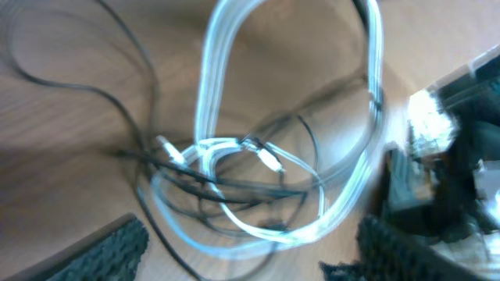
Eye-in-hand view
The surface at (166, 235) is 0.0 cm above the work surface.
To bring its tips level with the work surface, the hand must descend 20.8 cm.
